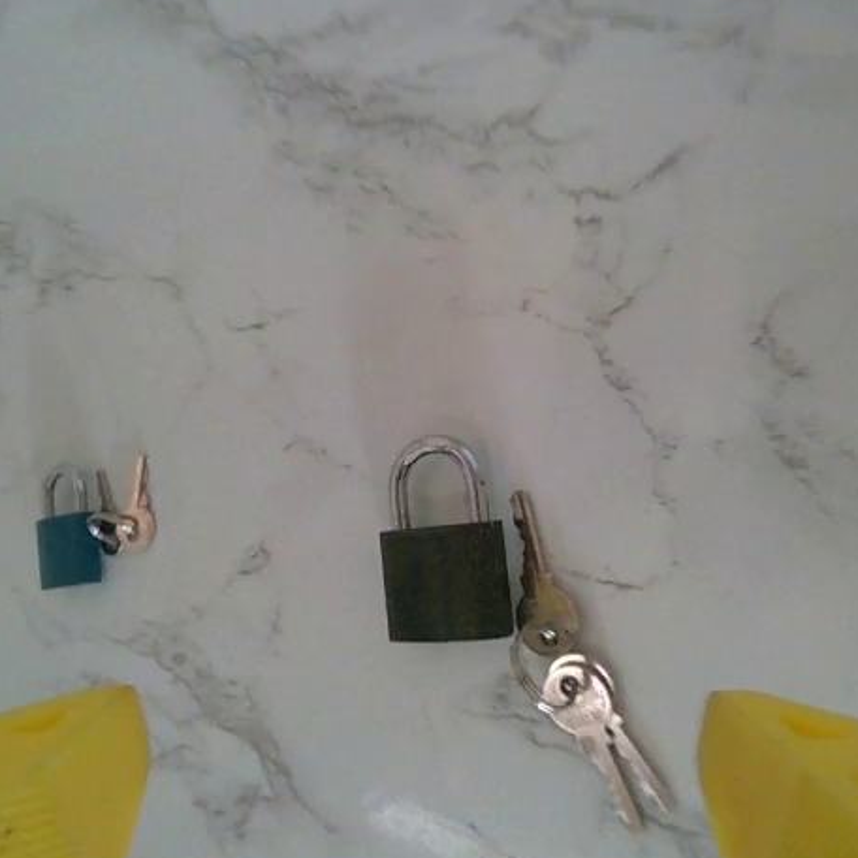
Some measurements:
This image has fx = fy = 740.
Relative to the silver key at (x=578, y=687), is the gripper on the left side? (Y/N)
Y
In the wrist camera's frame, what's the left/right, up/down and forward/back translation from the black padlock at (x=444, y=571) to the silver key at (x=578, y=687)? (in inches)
1.2 to the right, 1.0 down, 0.2 back
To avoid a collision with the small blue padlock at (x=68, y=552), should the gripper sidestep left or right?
right
